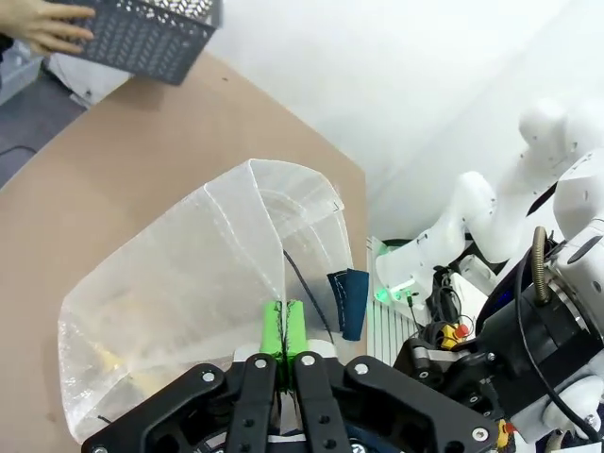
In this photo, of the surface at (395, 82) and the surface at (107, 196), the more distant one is the surface at (395, 82).
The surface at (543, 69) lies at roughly 1.1m from the camera.
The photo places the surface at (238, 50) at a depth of 1.3m.
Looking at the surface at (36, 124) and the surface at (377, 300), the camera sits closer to the surface at (377, 300).
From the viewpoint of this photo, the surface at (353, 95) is 1.4m away.
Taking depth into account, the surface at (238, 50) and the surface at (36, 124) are 1.0m apart.
